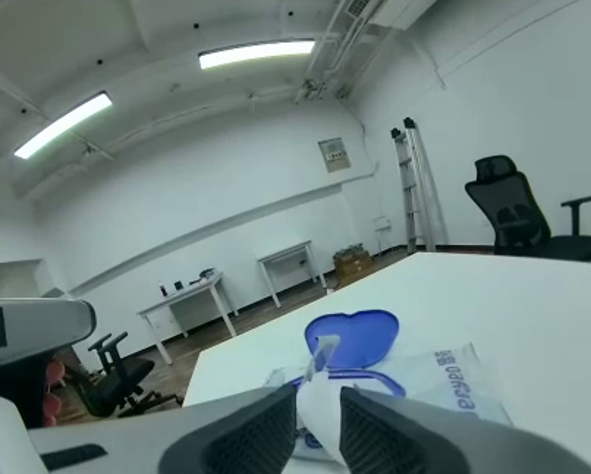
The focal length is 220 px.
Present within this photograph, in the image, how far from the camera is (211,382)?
274 millimetres

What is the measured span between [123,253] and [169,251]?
71.8 centimetres

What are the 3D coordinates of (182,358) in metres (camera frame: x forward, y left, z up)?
(2.250, 1.390, -1.394)

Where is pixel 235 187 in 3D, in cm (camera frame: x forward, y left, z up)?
(329.5, 88.5, 74.9)

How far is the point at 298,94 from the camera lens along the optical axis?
3.261 metres

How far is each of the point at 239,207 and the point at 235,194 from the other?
20.6cm

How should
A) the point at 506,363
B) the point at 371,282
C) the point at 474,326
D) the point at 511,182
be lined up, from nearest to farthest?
the point at 506,363
the point at 474,326
the point at 371,282
the point at 511,182

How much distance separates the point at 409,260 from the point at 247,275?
3039 millimetres

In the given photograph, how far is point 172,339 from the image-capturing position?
3026 mm

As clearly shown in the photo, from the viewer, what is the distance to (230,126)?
10.824 ft

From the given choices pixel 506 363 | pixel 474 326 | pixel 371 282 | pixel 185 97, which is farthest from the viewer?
pixel 185 97

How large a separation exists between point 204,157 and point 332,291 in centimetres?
265.1

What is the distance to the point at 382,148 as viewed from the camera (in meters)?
3.366

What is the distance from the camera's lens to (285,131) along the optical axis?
3.469m

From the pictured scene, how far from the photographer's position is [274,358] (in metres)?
0.291

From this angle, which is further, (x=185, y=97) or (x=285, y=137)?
(x=285, y=137)

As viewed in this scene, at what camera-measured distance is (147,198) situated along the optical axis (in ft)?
9.912

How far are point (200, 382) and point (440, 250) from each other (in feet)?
10.866

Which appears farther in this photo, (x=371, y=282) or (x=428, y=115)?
(x=428, y=115)

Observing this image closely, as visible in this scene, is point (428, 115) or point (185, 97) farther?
point (185, 97)

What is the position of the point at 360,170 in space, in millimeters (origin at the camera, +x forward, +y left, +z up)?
(3689, -1070, 1141)

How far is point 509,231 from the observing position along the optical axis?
1023mm

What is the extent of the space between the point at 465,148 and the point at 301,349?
9.311ft
